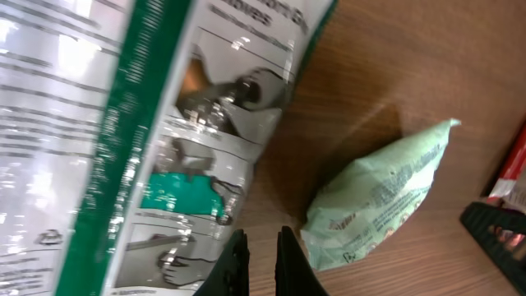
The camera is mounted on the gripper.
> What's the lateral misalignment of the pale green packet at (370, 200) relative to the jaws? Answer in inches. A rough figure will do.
right by 3
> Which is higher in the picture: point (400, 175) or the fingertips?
point (400, 175)
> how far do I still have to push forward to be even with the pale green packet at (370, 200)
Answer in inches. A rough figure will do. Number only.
3
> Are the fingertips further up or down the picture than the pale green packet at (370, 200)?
down
